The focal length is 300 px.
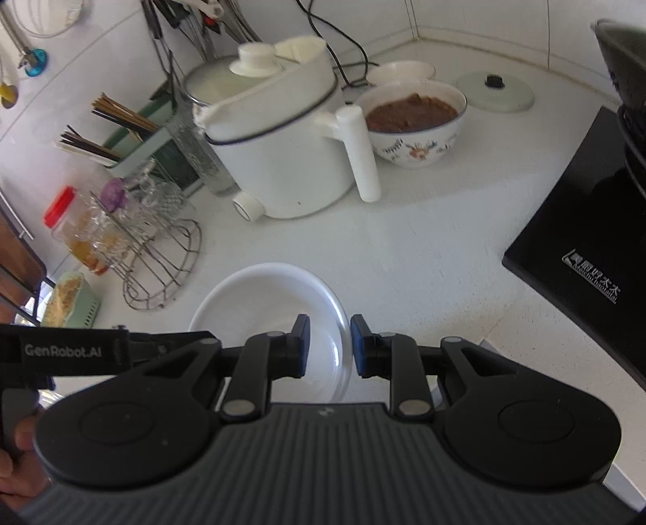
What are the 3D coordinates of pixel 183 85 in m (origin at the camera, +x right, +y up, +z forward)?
(-0.158, 0.178, 0.265)

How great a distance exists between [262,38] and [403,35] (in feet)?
1.372

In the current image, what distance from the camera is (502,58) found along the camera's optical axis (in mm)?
516

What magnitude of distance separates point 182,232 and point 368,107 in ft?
1.109

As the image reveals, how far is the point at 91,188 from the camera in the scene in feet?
1.289

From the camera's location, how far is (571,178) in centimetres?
27.0

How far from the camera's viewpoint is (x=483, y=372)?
0.234 ft

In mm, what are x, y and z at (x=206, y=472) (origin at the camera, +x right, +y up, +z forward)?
(-20, -37, 35)

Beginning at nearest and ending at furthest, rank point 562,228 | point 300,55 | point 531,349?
1. point 531,349
2. point 562,228
3. point 300,55

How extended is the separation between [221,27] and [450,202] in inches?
17.27

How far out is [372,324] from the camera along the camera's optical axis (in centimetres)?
26.6

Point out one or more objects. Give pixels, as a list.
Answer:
- black cooktop (586, 226)

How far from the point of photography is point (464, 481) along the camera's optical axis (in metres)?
0.033

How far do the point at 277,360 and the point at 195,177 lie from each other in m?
0.483

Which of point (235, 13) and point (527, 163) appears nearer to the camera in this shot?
point (527, 163)

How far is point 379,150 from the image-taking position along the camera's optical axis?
13.45 inches

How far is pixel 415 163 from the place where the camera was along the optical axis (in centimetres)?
34.5

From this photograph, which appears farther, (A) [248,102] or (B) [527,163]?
(B) [527,163]
